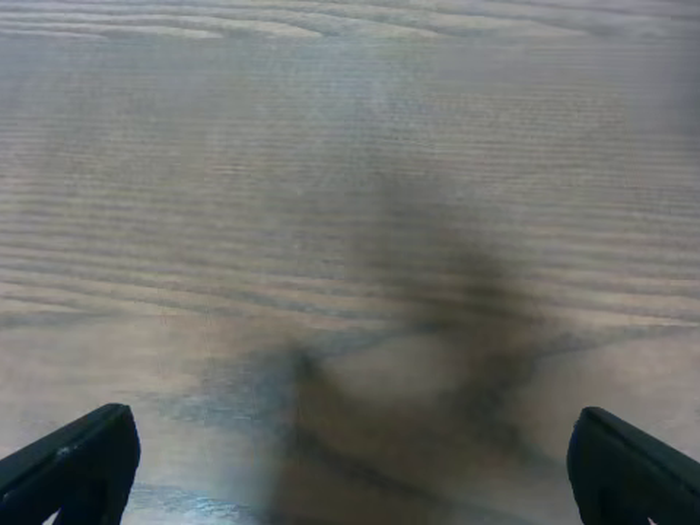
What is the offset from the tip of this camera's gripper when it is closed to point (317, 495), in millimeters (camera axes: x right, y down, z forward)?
(-11, 52, 79)

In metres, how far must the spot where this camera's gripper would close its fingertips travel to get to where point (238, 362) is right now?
0.112

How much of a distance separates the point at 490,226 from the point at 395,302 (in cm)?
5.9

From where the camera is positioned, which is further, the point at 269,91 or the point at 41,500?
the point at 269,91

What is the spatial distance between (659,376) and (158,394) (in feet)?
0.666

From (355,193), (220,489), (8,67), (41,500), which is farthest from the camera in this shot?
(8,67)

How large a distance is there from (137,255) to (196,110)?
0.092 meters

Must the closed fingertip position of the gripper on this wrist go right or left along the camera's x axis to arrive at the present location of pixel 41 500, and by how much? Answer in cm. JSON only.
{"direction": "left", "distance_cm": 4.5}

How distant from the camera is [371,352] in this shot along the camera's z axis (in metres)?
0.197

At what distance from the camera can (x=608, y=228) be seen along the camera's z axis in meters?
0.220

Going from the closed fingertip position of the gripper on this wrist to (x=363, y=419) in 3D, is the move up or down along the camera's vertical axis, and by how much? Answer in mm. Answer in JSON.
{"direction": "down", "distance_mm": 28}

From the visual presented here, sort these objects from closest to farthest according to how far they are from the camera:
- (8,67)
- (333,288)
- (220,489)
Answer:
(220,489), (333,288), (8,67)

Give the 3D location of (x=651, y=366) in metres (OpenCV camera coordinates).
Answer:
(0.122, 0.042, 0.191)

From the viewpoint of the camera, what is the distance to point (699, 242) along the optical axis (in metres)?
0.215

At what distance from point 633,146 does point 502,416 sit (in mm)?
157

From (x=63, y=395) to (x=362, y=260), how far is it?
13.8 cm

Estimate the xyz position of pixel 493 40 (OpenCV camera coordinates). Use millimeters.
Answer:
(85, -132, 279)

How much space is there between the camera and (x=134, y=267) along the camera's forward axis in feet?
0.719

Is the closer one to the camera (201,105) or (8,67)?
(201,105)

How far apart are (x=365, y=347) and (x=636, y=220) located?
0.141 metres

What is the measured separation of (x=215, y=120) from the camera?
25.8cm

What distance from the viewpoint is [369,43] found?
0.281 meters

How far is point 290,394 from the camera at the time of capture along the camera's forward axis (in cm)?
19.1

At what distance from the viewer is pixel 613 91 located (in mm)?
258

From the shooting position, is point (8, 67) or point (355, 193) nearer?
point (355, 193)

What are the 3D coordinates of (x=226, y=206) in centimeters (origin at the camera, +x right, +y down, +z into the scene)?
(-6.1, -2.8, 23.2)

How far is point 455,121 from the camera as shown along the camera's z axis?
0.827ft
